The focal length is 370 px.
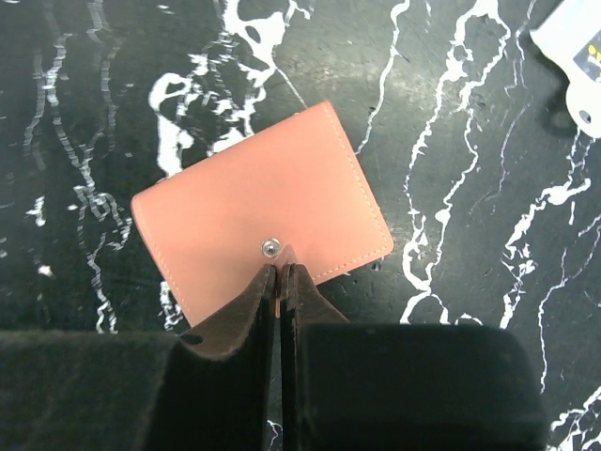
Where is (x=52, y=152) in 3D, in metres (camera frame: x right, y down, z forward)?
(-0.129, -0.039, 0.189)

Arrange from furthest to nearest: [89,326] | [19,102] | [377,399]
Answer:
[89,326] > [19,102] > [377,399]

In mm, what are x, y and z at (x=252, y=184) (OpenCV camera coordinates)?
(-22, -20, 164)

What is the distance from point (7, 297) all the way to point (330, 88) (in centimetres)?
21.7

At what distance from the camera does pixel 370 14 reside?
0.164 metres

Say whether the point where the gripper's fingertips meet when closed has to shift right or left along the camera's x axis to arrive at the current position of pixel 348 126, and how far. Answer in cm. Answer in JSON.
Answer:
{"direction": "right", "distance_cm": 3.1}

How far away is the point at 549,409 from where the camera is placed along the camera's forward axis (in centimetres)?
3.0

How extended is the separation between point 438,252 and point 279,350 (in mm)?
104

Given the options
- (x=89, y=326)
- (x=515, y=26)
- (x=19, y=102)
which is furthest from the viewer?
(x=89, y=326)

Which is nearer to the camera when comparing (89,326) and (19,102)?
(19,102)

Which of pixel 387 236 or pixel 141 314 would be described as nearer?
pixel 387 236

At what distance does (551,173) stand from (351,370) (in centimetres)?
19.0

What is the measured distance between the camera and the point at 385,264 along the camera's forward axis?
19.5 cm

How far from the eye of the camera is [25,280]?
209 millimetres

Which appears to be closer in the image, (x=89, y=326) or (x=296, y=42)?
(x=296, y=42)

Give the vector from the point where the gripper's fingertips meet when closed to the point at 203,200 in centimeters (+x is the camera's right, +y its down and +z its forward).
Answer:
(-3.6, -3.0, 1.7)

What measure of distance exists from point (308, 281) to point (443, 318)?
113 millimetres

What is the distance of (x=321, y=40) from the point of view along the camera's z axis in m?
0.168

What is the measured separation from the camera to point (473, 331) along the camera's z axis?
0.113 ft

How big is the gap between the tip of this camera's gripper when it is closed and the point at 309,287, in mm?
34

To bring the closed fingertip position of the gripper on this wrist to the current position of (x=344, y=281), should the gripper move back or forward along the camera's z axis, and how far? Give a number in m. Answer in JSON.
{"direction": "forward", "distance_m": 0.050}

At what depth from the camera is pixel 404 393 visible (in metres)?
0.031

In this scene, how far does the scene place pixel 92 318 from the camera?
0.701ft

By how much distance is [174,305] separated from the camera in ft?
0.684

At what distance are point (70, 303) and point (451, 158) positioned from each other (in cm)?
22.3

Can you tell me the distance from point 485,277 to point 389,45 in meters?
0.126

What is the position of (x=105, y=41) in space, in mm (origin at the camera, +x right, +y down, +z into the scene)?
(-93, -89, 173)
